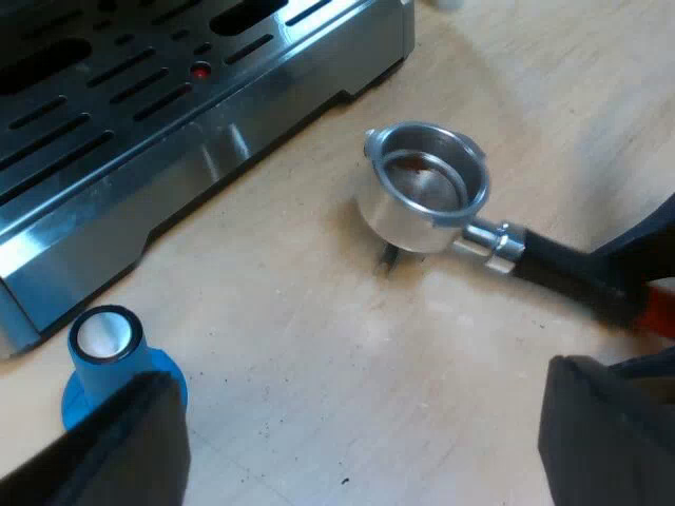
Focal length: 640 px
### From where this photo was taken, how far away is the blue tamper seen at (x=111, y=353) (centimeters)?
22.1 cm

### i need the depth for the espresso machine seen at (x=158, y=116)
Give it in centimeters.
30.5 cm

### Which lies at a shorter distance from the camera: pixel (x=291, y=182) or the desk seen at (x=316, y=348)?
the desk seen at (x=316, y=348)

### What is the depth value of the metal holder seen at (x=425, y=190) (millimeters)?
321 mm

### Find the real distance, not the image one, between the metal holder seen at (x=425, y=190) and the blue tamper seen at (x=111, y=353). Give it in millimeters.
171 mm

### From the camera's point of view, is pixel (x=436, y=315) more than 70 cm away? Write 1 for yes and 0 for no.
0

